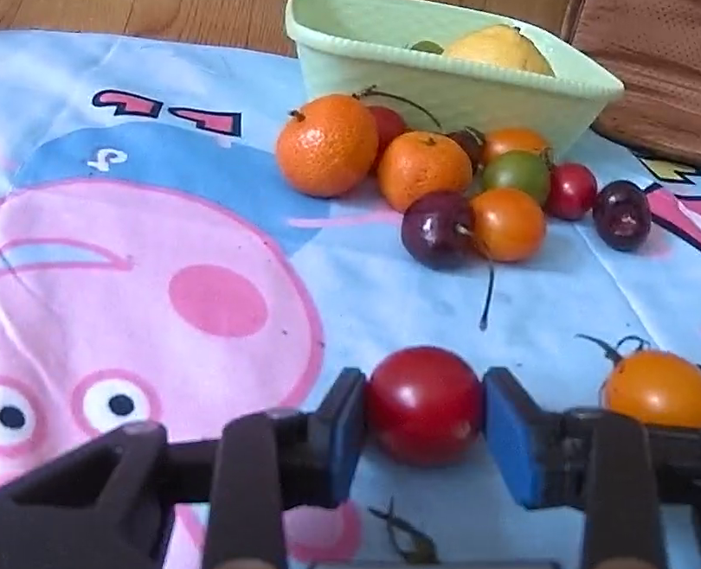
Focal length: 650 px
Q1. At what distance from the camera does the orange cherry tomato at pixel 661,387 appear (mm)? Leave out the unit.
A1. 153

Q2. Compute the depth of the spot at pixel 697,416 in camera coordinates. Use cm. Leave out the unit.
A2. 15

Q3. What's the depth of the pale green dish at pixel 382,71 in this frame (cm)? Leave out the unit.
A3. 26

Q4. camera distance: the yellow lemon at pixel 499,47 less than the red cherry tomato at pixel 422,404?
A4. no

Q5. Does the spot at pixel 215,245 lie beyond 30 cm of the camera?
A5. no

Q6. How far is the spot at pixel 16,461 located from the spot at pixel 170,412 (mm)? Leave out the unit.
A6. 42

